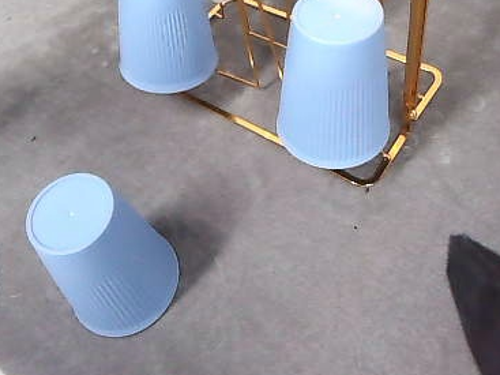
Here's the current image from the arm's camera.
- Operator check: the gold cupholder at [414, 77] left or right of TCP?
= right
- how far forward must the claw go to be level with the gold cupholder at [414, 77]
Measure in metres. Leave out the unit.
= 0.306
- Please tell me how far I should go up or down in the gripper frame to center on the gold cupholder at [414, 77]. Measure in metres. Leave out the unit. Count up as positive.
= -0.062
